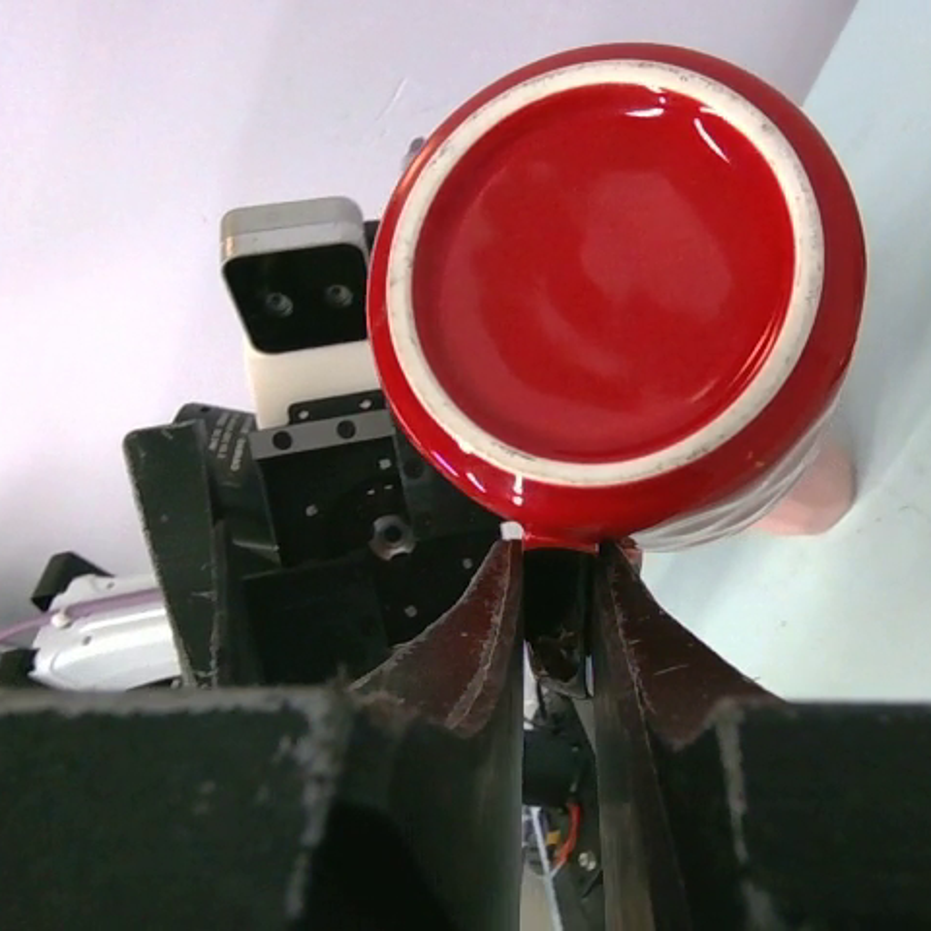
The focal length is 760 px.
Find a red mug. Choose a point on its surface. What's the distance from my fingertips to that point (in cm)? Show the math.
Where the fingertips would meet: at (563, 556), depth ≈ 14.9 cm
Red mug: at (619, 262), depth ≈ 11.5 cm
Forward = object depth − fingertip depth = 11.5 − 14.9 = -3.4 cm
Right of the fingertips ≈ 0.9 cm
Down from the fingertips ≈ -4.8 cm
Straight-line distance = √(forward² + right² + down²) = √((-3.4)² + 0.9² + (-4.8)²) = 6.0 cm
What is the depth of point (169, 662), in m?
0.43
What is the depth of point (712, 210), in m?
0.11
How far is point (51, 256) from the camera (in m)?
0.67
